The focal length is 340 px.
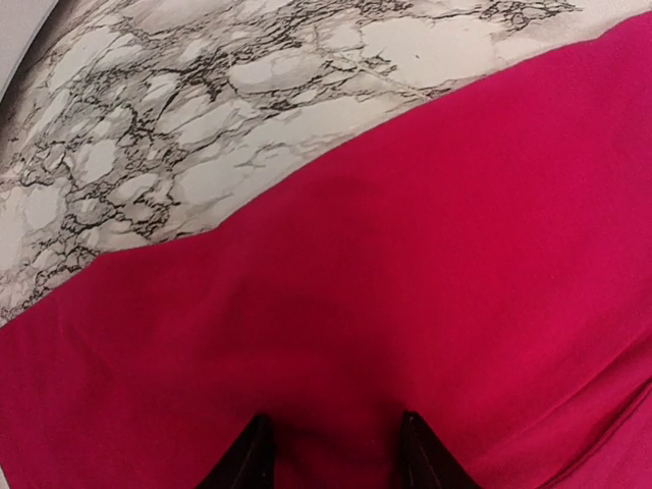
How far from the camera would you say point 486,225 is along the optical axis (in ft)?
0.329

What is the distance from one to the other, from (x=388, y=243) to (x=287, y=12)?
119 millimetres

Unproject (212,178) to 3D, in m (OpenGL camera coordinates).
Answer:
(-0.044, 0.027, -0.120)

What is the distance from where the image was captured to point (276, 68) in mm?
126

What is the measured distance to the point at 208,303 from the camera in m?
0.105

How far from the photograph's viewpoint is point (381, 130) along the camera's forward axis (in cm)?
11.3

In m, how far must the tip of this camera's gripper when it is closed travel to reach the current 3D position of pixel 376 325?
0.034

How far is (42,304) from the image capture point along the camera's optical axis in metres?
0.118

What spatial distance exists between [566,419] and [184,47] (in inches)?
8.59

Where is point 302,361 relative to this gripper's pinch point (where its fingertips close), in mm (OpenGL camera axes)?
(-10, 21, -4)

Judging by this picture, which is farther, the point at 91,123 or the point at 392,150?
the point at 91,123

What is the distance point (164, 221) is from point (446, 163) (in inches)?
4.07

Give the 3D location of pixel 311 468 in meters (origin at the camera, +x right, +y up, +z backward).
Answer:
(-0.006, -0.064, -0.089)

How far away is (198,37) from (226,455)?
0.564ft

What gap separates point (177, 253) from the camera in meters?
0.113

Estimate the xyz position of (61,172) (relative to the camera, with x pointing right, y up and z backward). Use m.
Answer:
(-0.136, 0.040, -0.133)

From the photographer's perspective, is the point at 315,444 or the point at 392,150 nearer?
the point at 315,444

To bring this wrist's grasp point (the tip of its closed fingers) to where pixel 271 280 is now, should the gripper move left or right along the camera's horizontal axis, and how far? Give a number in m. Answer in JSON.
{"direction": "left", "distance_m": 0.020}

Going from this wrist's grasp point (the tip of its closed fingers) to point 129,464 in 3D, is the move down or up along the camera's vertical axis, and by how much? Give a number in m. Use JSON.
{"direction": "down", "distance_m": 0.025}

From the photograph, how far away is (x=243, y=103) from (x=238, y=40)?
0.039m

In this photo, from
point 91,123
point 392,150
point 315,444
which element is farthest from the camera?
point 91,123

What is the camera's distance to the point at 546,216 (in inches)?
3.88

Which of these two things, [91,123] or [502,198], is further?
[91,123]

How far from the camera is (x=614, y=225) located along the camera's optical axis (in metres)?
0.094

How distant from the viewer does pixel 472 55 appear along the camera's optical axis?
4.63 inches

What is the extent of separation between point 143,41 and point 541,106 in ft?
0.638

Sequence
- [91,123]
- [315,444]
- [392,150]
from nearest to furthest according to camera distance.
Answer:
[315,444]
[392,150]
[91,123]
